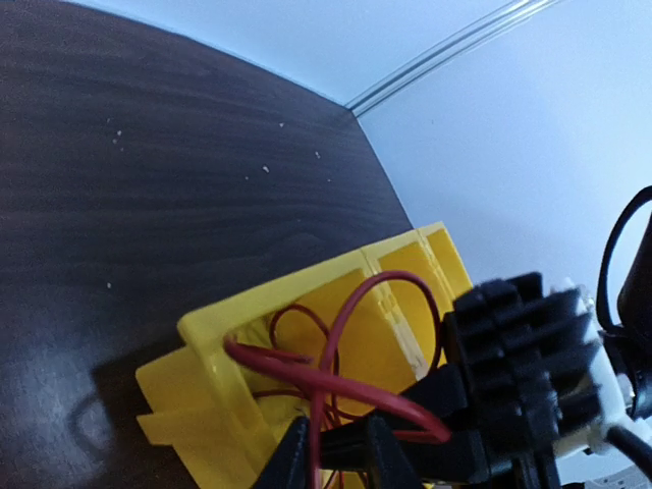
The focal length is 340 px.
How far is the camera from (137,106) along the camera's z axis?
19.5 cm

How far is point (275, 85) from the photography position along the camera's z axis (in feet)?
1.262

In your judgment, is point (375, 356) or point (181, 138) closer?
point (375, 356)

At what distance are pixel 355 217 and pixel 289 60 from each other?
242 mm

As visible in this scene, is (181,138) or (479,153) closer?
(181,138)

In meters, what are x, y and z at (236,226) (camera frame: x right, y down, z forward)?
(-0.068, -0.020, 0.233)

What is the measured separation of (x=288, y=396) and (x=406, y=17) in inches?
20.45

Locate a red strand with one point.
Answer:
[314,439]

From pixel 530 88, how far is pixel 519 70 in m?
0.039

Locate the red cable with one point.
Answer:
(346, 385)

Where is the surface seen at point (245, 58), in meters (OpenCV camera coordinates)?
(-0.111, -0.244, 0.368)

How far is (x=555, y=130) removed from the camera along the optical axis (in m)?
0.477

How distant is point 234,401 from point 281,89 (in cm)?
39.8

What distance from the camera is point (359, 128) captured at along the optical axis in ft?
1.879

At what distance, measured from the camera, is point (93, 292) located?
0.431 feet

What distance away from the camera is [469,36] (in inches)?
19.75

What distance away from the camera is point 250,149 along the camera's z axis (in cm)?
28.3

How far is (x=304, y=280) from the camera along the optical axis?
133 mm

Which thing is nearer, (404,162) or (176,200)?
(176,200)
